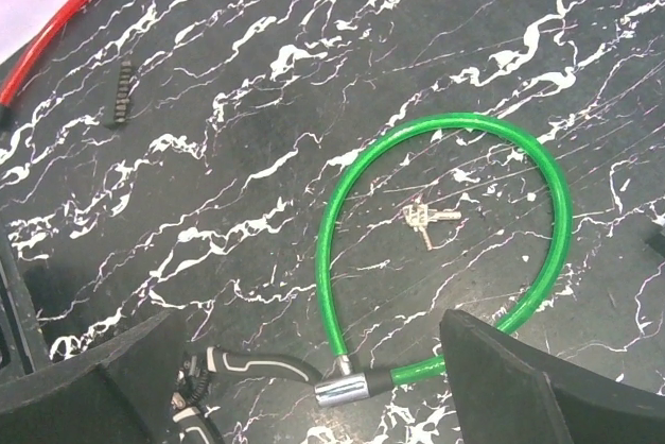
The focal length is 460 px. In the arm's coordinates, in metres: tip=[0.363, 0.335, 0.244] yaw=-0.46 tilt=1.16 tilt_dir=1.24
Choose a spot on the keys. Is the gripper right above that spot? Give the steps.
Keys: pixel (427, 220)
Where the gripper would land: (392, 357)
Gap right in the image ~ 0.034 m
Gap up in the image ~ 0.106 m
Image right, in the arm's axes = (cos(yaw), sin(yaw)) = (cos(-0.46), sin(-0.46)) = (0.896, -0.444)
Image up, in the arm's axes = (-sin(yaw), cos(yaw)) = (0.444, 0.896)
Move = gap right * image right + gap up * image up = 0.034 * (0.896, -0.444) + 0.106 * (0.444, 0.896) = (0.078, 0.080) m
New position = tip + move = (0.363, 0.335) + (0.078, 0.080) = (0.441, 0.415) m
Length of the move = sqrt(0.078**2 + 0.080**2) = 0.112 m
Lined up (within 0.02 m)? 0.112 >= 0.02, so no
